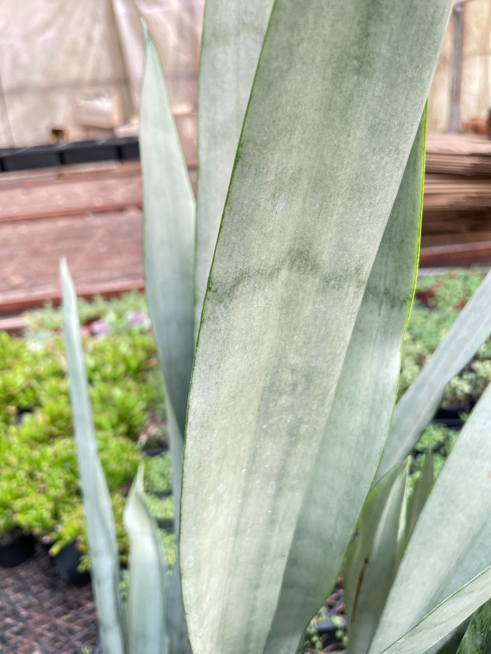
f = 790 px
Q1. Between the black plastic pot at (89, 152) and the upright sword-shaped leaf at (167, 248), which is nearer the lens?
A1. The upright sword-shaped leaf

